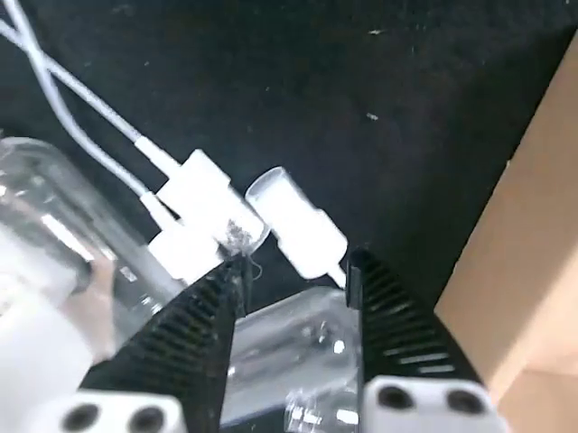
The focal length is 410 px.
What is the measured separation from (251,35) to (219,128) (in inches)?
1.36

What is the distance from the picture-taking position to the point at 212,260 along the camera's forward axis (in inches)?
6.91

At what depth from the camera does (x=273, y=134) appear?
0.510 ft

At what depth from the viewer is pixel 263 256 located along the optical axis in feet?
0.584

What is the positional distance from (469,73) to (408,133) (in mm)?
28

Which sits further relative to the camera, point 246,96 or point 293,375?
point 293,375

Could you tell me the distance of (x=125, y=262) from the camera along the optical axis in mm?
177

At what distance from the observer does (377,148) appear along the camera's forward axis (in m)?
0.158

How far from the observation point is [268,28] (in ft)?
0.459

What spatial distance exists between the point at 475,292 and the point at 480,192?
0.040m

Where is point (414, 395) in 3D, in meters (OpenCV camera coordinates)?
(0.024, 0.034, 0.077)

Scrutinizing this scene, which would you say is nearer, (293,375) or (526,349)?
(526,349)

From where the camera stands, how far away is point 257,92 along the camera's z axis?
0.149m

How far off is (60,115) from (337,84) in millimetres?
102

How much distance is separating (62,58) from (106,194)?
51 mm

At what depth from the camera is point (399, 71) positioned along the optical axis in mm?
146

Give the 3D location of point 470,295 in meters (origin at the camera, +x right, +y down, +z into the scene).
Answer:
(0.073, 0.032, 0.161)

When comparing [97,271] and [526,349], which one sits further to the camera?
[97,271]

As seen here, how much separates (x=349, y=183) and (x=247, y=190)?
41 mm

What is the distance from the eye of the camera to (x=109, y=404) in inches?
2.95

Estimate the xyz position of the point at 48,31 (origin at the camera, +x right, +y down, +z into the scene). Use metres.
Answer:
(-0.080, -0.062, 0.140)
